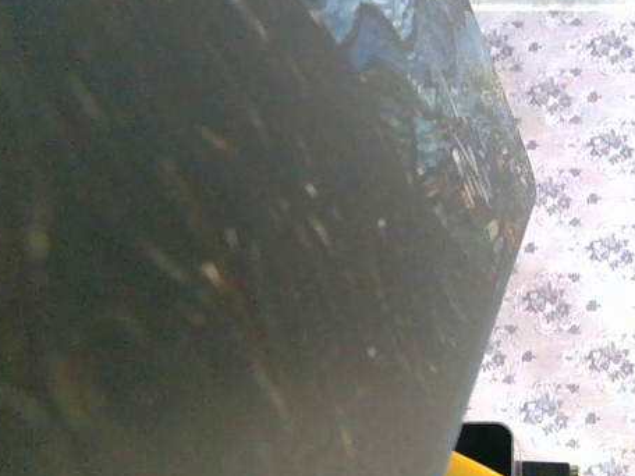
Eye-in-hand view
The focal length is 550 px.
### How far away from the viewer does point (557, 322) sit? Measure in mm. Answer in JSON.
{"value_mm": 575}

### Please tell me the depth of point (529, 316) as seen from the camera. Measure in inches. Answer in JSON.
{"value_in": 22.8}

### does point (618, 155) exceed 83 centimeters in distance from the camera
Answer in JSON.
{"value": false}

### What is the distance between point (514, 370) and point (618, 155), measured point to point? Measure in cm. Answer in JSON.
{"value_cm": 26.3}

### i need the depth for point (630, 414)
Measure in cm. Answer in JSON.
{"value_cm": 55.0}

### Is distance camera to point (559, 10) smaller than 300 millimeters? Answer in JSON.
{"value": false}

